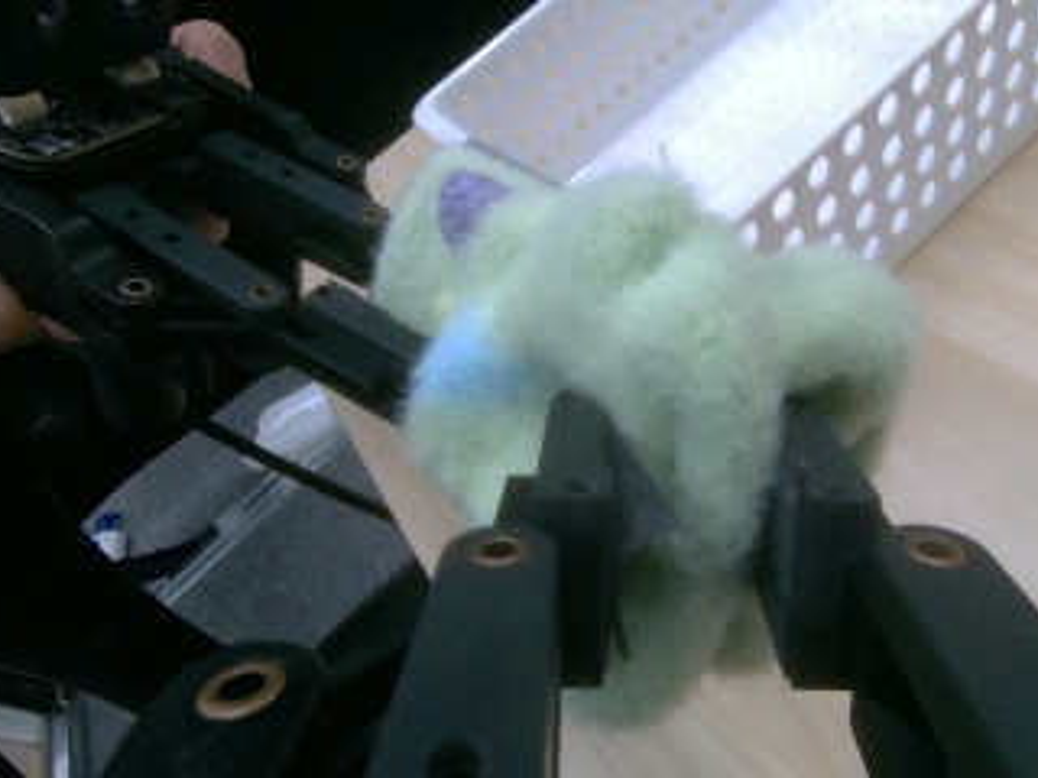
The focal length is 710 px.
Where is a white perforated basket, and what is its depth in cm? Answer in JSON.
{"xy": [844, 141], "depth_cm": 20.3}
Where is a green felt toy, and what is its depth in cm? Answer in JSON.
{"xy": [582, 286], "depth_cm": 9.0}
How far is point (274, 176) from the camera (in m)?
0.175
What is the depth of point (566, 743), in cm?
21.1
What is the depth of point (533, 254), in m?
0.099
